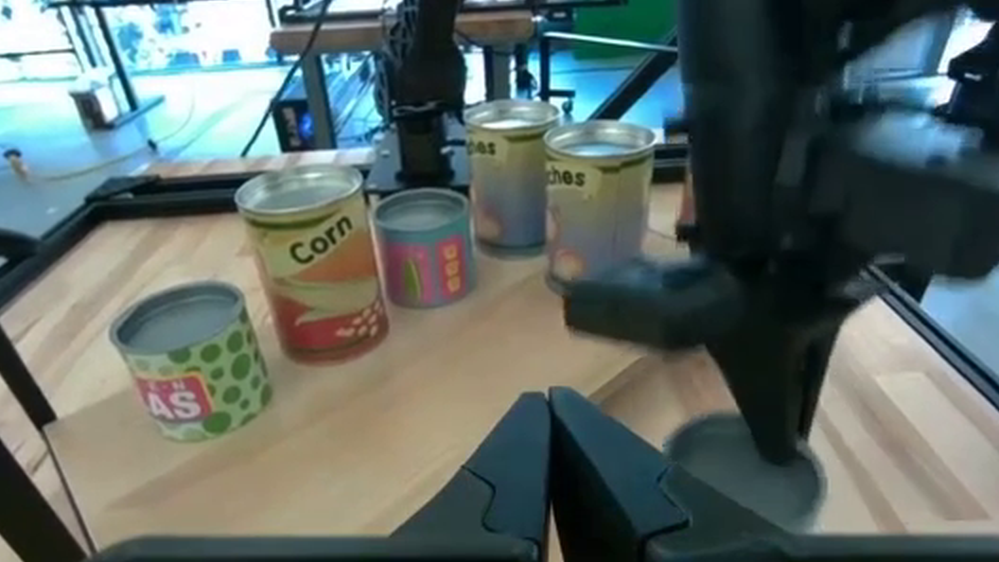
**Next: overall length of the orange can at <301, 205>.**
109 millimetres

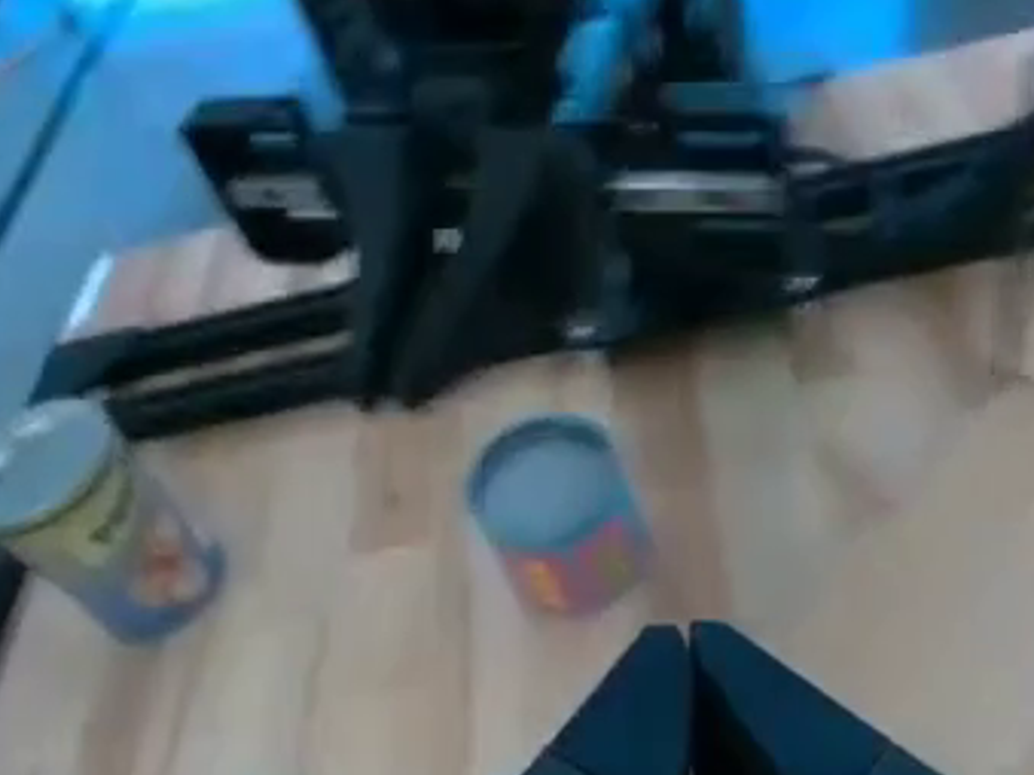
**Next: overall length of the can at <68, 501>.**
114 millimetres

